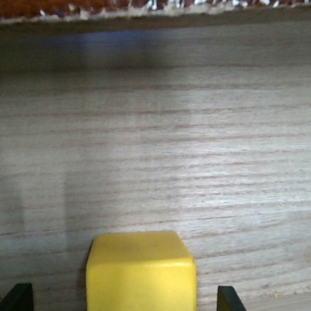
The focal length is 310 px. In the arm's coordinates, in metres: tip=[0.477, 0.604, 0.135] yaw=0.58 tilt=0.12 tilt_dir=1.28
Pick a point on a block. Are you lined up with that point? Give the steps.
Block: at (141, 296)
Where the gripper would land: (128, 293)
Gap right in the picture: about 0.006 m
Gap up in the picture: about 0.009 m
Picture right, in the arm's axes = (cos(yaw), sin(yaw)) = (cos(0.58), sin(0.58)) = (0.836, 0.548)
Picture up, in the arm's axes = (-sin(yaw), cos(yaw)) = (-0.548, 0.836)
Move = gap right * picture right + gap up * picture up = 0.006 * (0.836, 0.548) + 0.009 * (-0.548, 0.836) = (0.000, 0.011) m
Goal = tip + move = (0.477, 0.604) + (0.000, 0.011) = (0.477, 0.615) m
Distance to move = sqrt(0.000^2 + 0.011^2) = 0.011 m
Lined up (within 0.02 m)? 0.011 < 0.02, so yes
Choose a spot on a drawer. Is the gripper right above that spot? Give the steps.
Drawer: at (130, 129)
Where the gripper would land: (128, 293)
Gap right in the picture: about 0.005 m
Gap up in the picture: about 0.088 m
Picture right, in the arm's axes = (cos(yaw), sin(yaw)) = (cos(0.58), sin(0.58)) = (0.836, 0.548)
Picture up, in the arm's axes = (-sin(yaw), cos(yaw)) = (-0.548, 0.836)
Move = gap right * picture right + gap up * picture up = 0.005 * (0.836, 0.548) + 0.088 * (-0.548, 0.836) = (-0.044, 0.076) m
Goal = tip + move = (0.477, 0.604) + (-0.044, 0.076) = (0.433, 0.680) m
Distance to move = sqrt((-0.044)^2 + 0.076^2) = 0.088 m
Lined up (within 0.02 m)? 0.088 >= 0.02, so no
